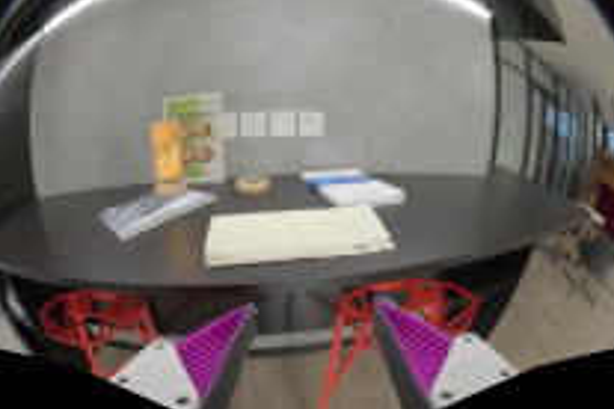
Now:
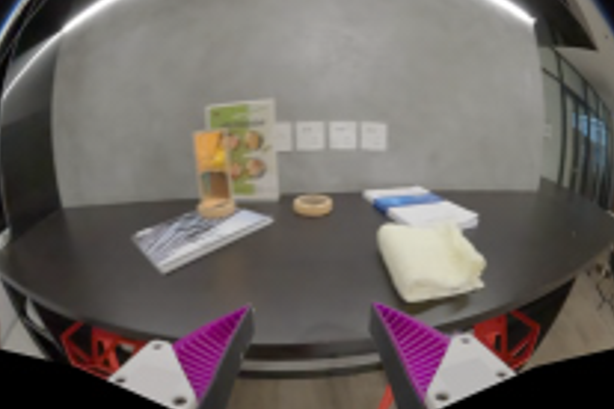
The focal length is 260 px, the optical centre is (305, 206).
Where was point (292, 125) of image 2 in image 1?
[237, 116]
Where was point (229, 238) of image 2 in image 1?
[179, 211]
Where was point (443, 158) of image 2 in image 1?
[380, 143]
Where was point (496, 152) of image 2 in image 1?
[437, 138]
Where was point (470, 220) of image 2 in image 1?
[394, 196]
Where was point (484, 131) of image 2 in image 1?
[424, 119]
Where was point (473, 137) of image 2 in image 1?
[411, 124]
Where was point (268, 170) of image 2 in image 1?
[215, 155]
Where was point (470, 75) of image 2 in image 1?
[410, 67]
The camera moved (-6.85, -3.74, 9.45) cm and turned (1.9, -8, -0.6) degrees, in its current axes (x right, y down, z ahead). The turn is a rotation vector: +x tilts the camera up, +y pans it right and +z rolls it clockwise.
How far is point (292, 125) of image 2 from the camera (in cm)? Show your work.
Same point in image 1: (237, 116)
Lens distortion: too large to triangulate
Estimated depth ≈ 77.8 cm
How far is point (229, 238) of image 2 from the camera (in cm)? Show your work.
Same point in image 1: (179, 211)
Lens distortion: too large to triangulate
Estimated depth ≈ 55.3 cm
